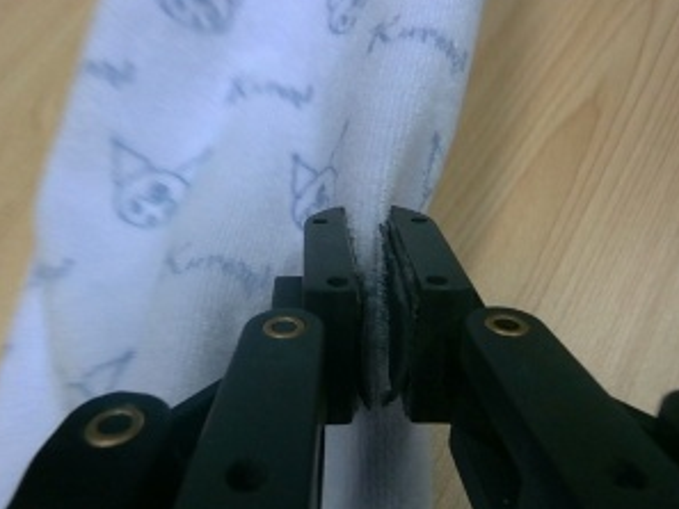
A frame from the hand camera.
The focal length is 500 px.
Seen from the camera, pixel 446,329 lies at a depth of 8 cm.
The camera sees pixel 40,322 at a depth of 13 cm.
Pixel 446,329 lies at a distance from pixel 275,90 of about 11 cm.
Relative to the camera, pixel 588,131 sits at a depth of 15 cm.
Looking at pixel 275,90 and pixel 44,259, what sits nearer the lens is pixel 44,259.
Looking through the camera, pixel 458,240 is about 14 cm away.
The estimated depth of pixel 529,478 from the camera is 6 cm.
